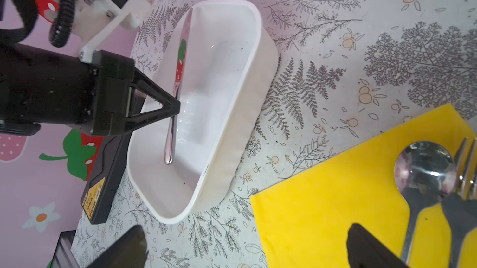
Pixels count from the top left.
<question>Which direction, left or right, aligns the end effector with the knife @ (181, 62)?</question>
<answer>I'm going with left.</answer>
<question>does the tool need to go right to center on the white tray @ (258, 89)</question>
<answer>Yes</answer>
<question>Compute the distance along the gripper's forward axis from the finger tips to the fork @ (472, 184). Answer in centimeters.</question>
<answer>4.8 centimeters along the approach axis.</answer>
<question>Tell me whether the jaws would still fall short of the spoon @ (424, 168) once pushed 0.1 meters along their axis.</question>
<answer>No</answer>
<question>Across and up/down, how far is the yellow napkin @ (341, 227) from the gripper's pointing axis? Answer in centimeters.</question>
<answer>It's 8.5 centimeters to the right and 7.8 centimeters down in the gripper's frame.</answer>
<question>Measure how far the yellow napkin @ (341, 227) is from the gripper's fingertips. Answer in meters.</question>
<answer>It measures 0.132 meters.</answer>
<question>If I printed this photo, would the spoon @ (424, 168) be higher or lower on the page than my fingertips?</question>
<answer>The spoon @ (424, 168) is higher in the photo.</answer>
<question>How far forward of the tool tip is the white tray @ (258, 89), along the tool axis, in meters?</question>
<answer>The white tray @ (258, 89): 0.164 meters.</answer>
